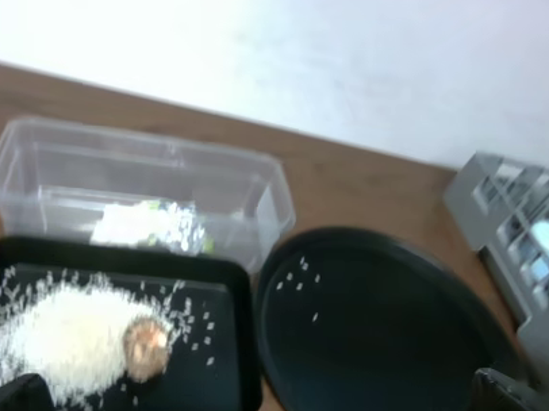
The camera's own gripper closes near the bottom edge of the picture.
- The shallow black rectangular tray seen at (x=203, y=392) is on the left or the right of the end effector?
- left
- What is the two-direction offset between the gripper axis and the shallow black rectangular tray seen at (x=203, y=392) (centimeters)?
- left: 5.5 cm, down: 25.4 cm
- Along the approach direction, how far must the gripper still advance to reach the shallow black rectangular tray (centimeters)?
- ~25.1 cm
